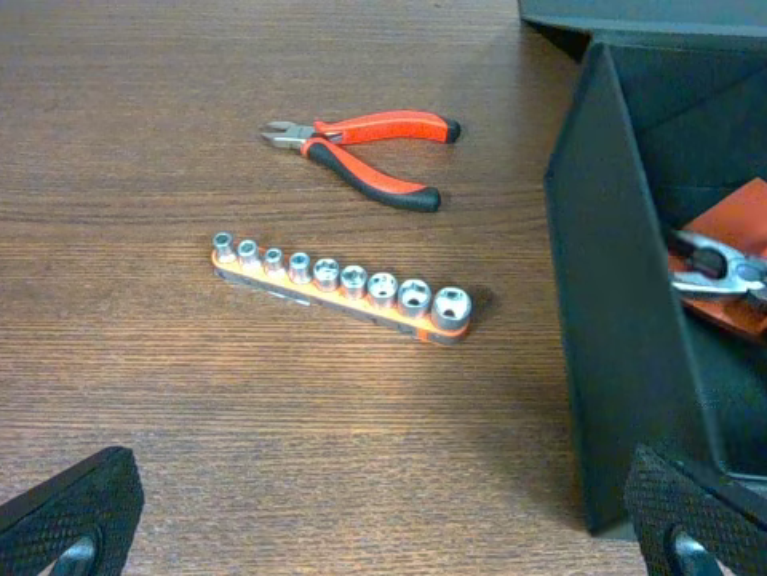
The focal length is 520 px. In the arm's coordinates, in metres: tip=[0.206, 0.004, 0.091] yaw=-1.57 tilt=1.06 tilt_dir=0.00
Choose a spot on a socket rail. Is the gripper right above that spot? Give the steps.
Socket rail: at (339, 287)
Going straight down, the gripper lands at: (381, 554)
Offset right in the picture ≈ -0.020 m
Offset up in the picture ≈ 0.106 m
Picture right, in the arm's axes = (cos(yaw), sin(yaw)) = (cos(-1.57), sin(-1.57)) = (0.001, -1.000)
Picture up, in the arm's axes = (-sin(yaw), cos(yaw)) = (1.000, 0.001)
Move = offset right * picture right + offset up * picture up = -0.020 * (0.001, -1.000) + 0.106 * (1.000, 0.001) = (0.106, 0.020) m
New position = tip + move = (0.206, 0.004) + (0.106, 0.020) = (0.312, 0.024) m
Distance to move = sqrt(0.106^2 + 0.020^2) = 0.108 m
Lined up (within 0.02 m)? 0.108 >= 0.02, so no
